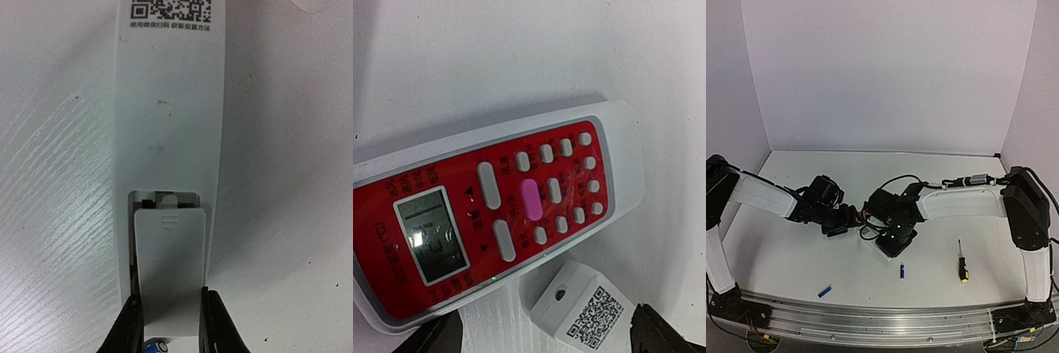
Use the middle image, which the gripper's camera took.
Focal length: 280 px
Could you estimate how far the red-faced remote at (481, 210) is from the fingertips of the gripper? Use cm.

5

